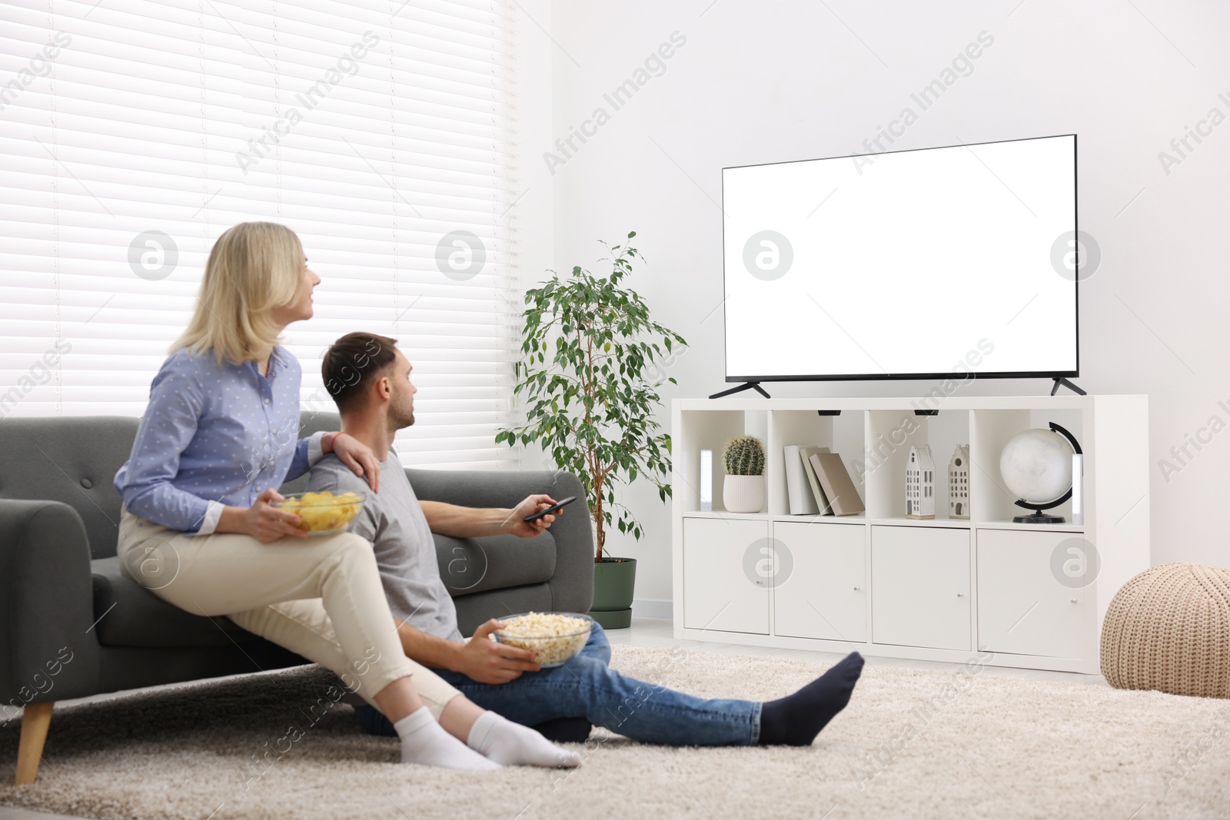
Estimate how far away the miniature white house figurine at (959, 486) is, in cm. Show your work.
Opposite edges: (958, 444), (959, 518)
Physical span: about 23.2 cm
Span in the image = sqrt((959 - 958)^2 + (518 - 444)^2) = 74 px
Focal length: about 1170 px
Distance from the camera = focal length * physical span / span in the image = 1170 * 23.2 / 74 = 366.8 cm
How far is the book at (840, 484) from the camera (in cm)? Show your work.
Opposite edges: (822, 452), (851, 515)
Physical span: about 22.4 cm
Span in the image = sqrt((851 - 822)^2 + (515 - 452)^2) = 69 px
Distance from the camera = focal length * physical span / span in the image = 1170 * 22.4 / 69 = 379.8 cm
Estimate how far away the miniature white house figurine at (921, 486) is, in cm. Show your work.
Opposite edges: (920, 447), (919, 519)
Physical span: about 22.6 cm
Span in the image = sqrt((920 - 919)^2 + (519 - 447)^2) = 72 px
Distance from the camera = focal length * physical span / span in the image = 1170 * 22.6 / 72 = 367.2 cm
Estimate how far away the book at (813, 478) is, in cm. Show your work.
Opposite edges: (815, 447), (819, 514)
Physical span: about 21.9 cm
Span in the image = sqrt((819 - 815)^2 + (514 - 447)^2) = 67 px
Distance from the camera = focal length * physical span / span in the image = 1170 * 21.9 / 67 = 382.4 cm
